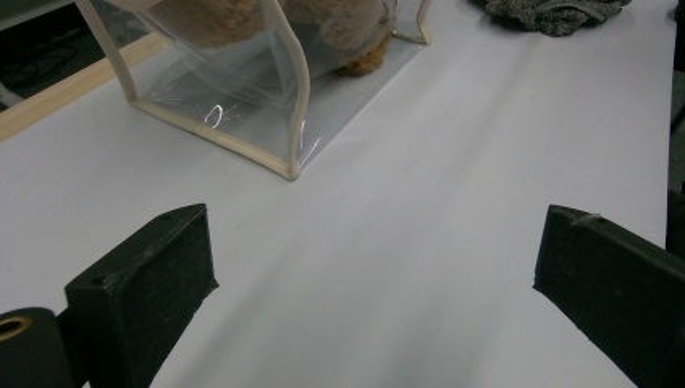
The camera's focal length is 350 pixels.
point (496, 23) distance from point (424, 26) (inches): 3.8
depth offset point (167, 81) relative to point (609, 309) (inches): 12.0
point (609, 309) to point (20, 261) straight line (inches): 12.7
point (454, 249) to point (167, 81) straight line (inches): 13.1
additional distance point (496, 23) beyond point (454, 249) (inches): 7.5
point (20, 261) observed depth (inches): 9.4
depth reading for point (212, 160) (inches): 11.5
